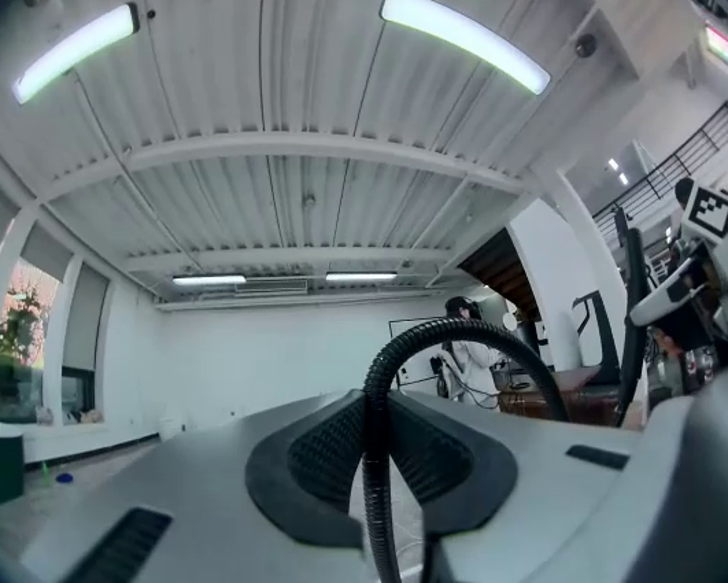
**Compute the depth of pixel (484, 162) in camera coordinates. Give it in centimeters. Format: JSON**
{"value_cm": 172.8}

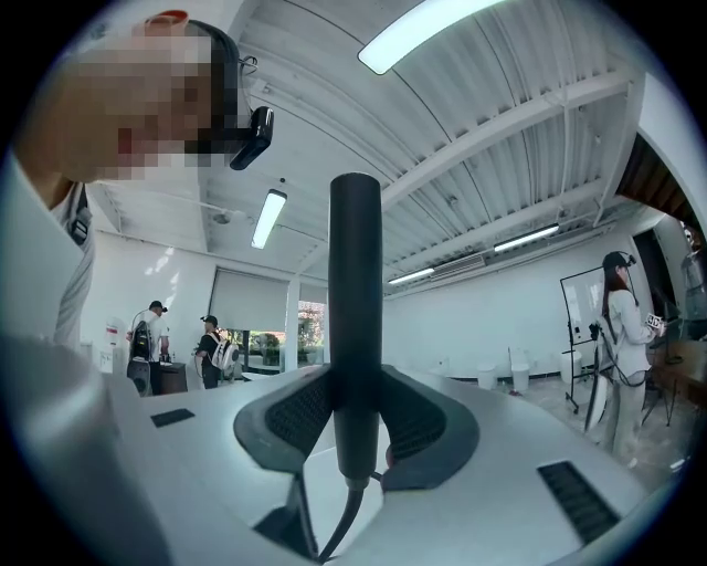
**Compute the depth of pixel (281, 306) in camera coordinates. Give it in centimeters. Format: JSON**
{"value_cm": 349.9}

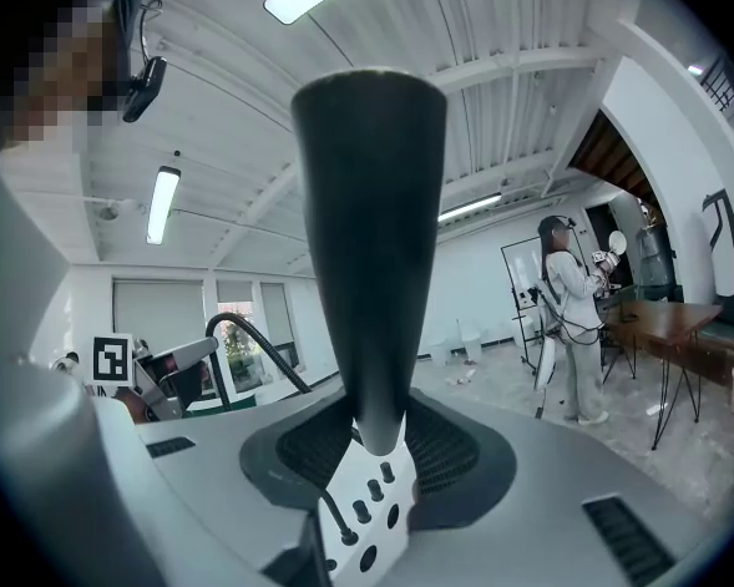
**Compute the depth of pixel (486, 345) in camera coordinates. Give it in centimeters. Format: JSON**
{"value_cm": 352.1}

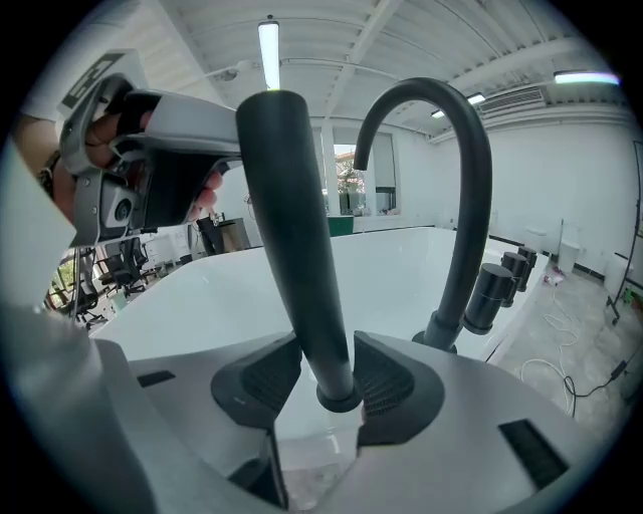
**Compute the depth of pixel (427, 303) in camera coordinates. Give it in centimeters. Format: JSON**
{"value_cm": 82.9}

